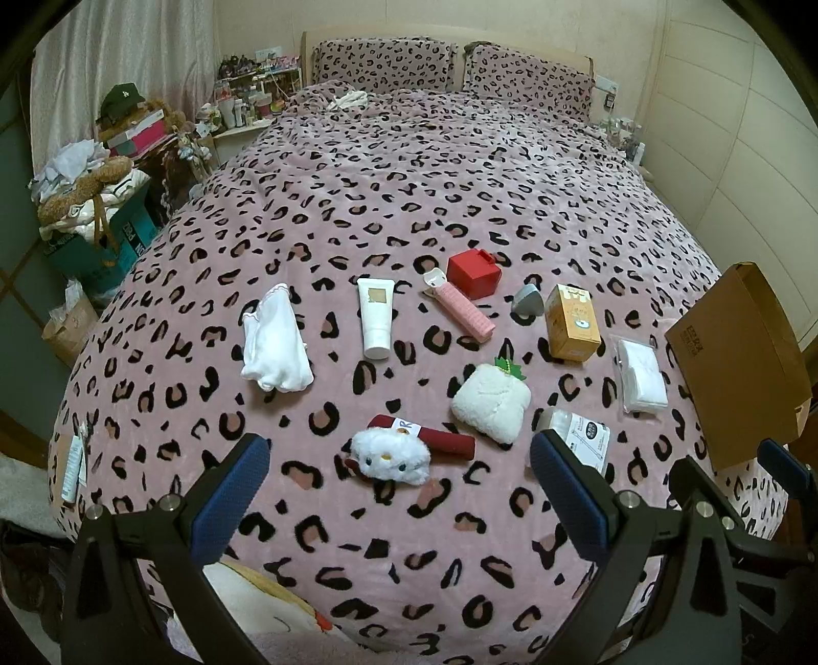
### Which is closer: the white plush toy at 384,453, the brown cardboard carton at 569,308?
the white plush toy

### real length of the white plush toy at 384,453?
0.067 metres

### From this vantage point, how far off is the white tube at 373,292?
0.363 metres

